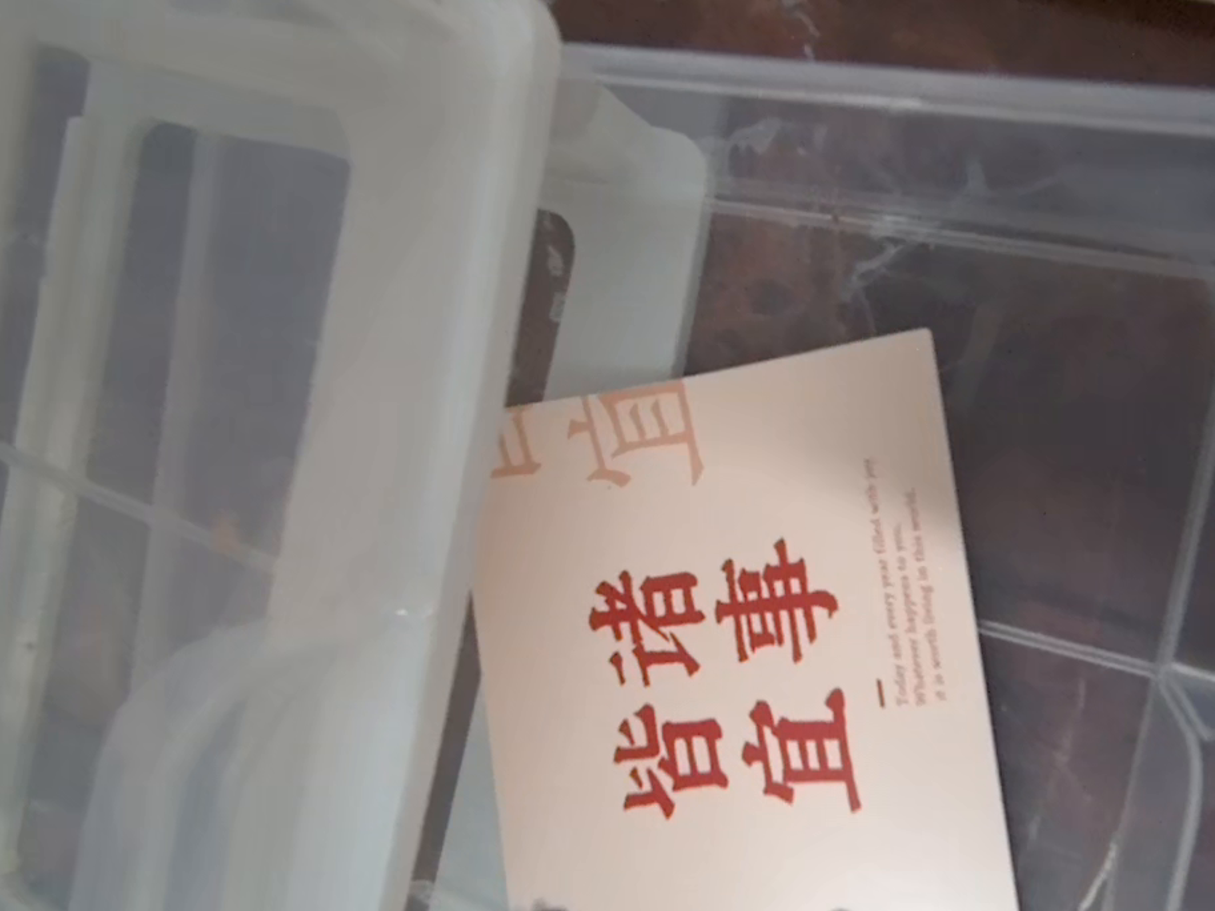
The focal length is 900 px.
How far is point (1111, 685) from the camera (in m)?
0.156
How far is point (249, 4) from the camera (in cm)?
8.7
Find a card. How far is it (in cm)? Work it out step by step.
Location: (733, 681)
Edges: (502, 842), (996, 768)
Span in the image = √((996 - 502)² + (842 - 768)²) = 500 px
Actual span ≈ 9.6 cm
Depth = focal length × actual span / span in the image = 900 × 9.6 / 500 = 17.3 cm
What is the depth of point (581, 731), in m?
0.176
